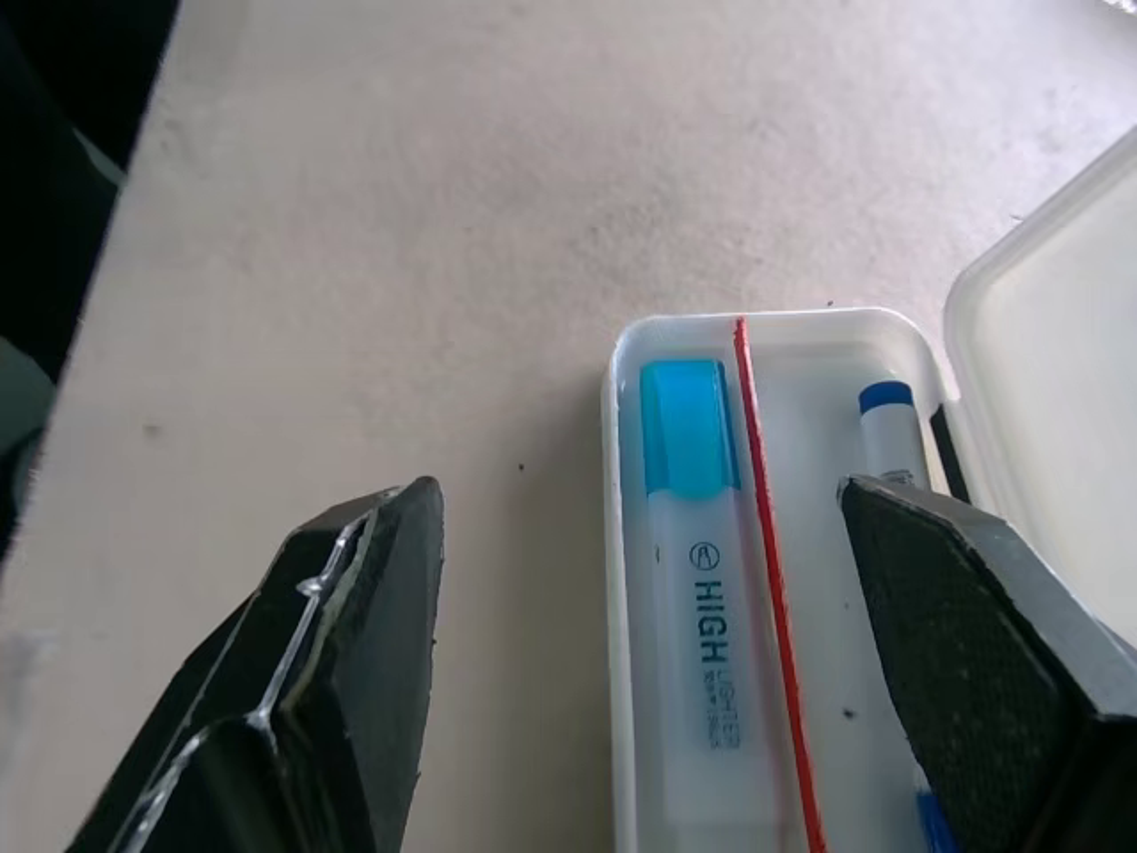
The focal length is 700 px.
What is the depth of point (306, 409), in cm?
20.3
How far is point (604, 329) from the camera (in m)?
0.207
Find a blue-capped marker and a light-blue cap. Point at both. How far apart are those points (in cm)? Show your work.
Blue-capped marker: at (716, 736), depth ~ 15.0 cm
Light-blue cap: at (688, 436), depth ~ 17.1 cm
Gap in the image plane ~ 6.4 cm
Depth gap = 17.1 - 15.0 = 2.1 cm
Straight-line distance = sqrt(gap in the image plane**2 + depth gap**2) = sqrt(6.4**2 + 2.1**2) = 6.7 cm
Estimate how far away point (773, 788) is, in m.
0.147
